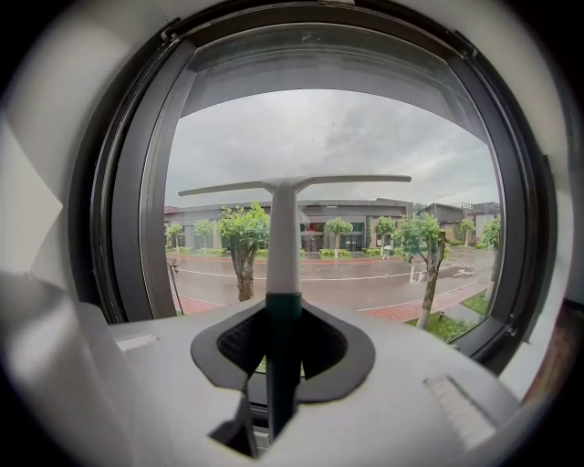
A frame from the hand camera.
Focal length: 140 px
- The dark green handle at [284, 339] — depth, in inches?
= 3.0
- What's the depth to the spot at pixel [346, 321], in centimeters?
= 6.4
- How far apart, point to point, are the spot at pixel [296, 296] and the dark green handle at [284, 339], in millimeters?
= 30
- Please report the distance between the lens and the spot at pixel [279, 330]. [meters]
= 0.078
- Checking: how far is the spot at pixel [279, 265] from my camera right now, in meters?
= 0.090
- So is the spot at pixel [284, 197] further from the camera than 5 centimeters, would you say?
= yes
